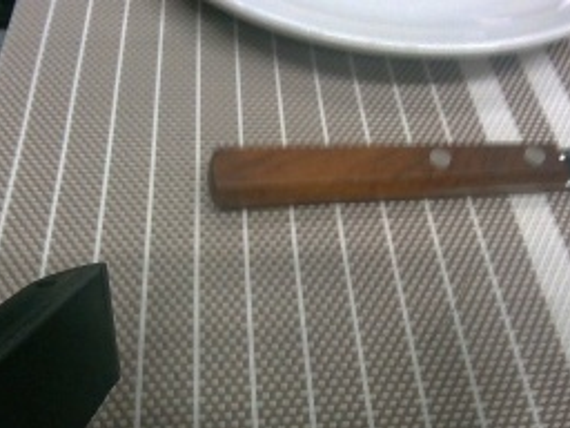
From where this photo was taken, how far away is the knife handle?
Depth: 13.1 centimeters.
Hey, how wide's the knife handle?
1.4 centimeters wide.
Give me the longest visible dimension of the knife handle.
It's about 10.1 centimeters long.
